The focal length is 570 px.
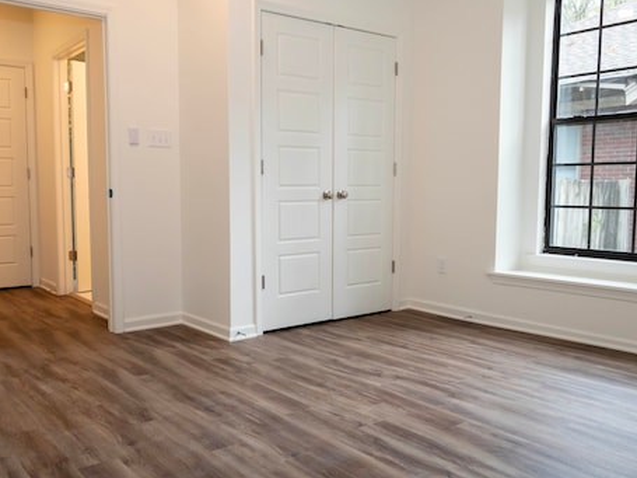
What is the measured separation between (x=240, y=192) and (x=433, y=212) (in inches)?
71.5

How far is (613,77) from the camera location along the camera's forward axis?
4.17 m

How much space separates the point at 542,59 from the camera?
4.47 m

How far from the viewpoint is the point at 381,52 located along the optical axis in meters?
4.68

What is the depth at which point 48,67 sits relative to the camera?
5.38 meters

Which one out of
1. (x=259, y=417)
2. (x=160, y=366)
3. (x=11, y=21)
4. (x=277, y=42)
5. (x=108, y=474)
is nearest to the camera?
(x=108, y=474)

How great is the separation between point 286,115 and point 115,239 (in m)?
1.52

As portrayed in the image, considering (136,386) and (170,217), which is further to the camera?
(170,217)

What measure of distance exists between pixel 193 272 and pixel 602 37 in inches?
134

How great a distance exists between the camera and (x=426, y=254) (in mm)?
4961

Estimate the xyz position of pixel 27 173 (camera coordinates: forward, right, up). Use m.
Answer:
(5.75, -3.05, 0.69)

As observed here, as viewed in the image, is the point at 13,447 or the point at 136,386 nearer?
the point at 13,447

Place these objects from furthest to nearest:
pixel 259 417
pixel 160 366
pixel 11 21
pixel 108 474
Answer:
pixel 11 21
pixel 160 366
pixel 259 417
pixel 108 474

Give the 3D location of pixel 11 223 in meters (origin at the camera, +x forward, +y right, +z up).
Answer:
(5.69, -3.18, 0.16)

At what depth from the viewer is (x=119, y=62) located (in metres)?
3.93

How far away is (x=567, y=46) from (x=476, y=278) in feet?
6.15

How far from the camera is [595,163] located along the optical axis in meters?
4.28

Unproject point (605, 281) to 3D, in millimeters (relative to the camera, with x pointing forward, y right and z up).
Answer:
(4103, 1989, -292)

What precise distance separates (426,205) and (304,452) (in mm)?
3080

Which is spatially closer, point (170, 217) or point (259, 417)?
point (259, 417)

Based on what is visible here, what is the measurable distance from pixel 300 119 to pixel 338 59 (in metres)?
0.60

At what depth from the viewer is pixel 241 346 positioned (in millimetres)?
3746

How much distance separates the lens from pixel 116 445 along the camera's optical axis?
2.26 metres
